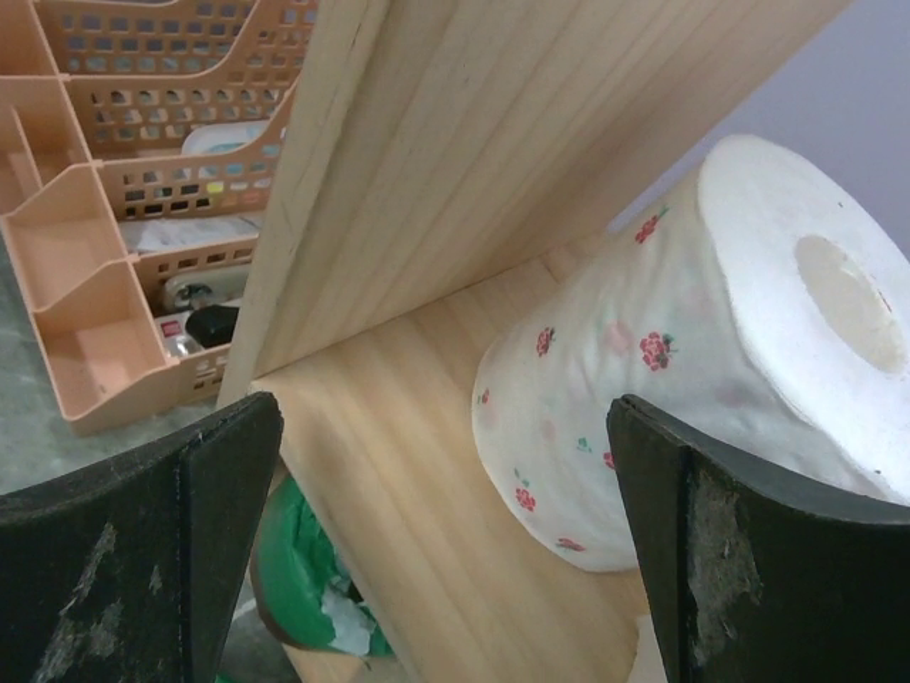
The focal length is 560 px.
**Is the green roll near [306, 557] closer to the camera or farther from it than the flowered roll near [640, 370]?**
farther

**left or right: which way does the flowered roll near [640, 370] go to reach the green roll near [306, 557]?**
left

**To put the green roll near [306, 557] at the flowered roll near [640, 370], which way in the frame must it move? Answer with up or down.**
up

